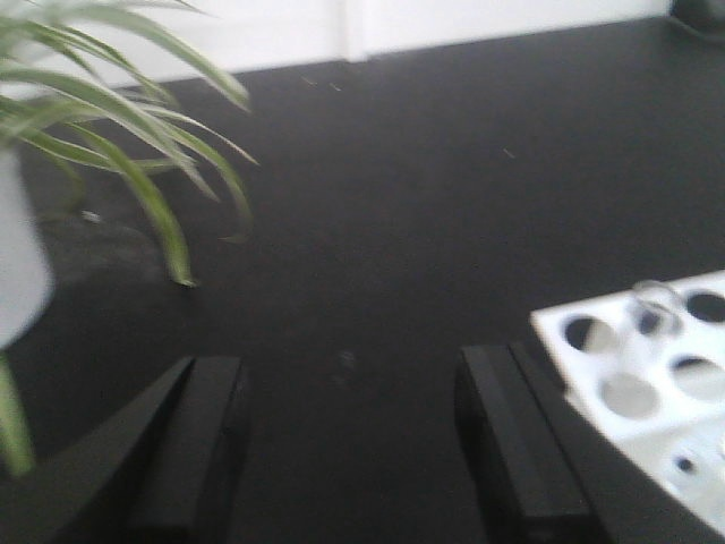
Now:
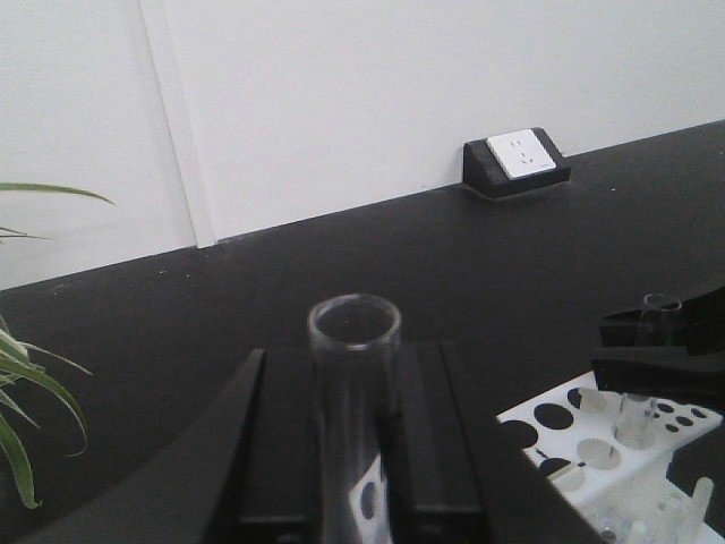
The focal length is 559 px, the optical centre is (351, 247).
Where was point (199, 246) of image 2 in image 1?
[350, 60]
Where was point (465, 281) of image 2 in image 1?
[660, 129]
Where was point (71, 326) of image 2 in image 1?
[222, 125]
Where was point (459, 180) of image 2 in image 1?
[665, 10]
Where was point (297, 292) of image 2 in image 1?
[455, 119]
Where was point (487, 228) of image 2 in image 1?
[695, 72]
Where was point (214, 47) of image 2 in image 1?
out of view
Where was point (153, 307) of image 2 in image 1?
[302, 116]
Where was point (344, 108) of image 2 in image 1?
out of view
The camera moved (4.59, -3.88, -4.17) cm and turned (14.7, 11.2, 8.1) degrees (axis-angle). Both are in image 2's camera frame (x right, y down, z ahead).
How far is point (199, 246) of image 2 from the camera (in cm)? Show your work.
Match in image 1: (350, 60)
Lens distortion: small
Corrected for the turn = (350, 60) rotated by (-14.7, -11.2, -8.1) degrees = (226, 217)
Parallax in y = 217 − 246 = -29 px
Pixels from centre = 217 − 247 = -30 px
Depth = (focal length × move down − pixels from centre × move ahead) / parallax = (559 × (-3.88) − (-30) × (-4.17)) / (-29) = (-2168.92 − 125.1) / (-29) = -2294.02 / (-29) = 79.1 cm
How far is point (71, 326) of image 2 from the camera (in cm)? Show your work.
Match in image 1: (222, 125)
Lens distortion: small
Corrected for the turn = (222, 125) rotated by (-14.7, -11.2, -8.1) degrees = (97, 295)
Parallax in y = 295 − 326 = -31 px
Pixels from centre = 295 − 247 = 48 px
Depth = (focal length × move down − pixels from centre × move ahead) / parallax = (559 × (-3.88) − 48 × (-4.17)) / (-31) = (-2168.92 − (-200.16)) / (-31) = -1968.76 / (-31) = 63.5 cm
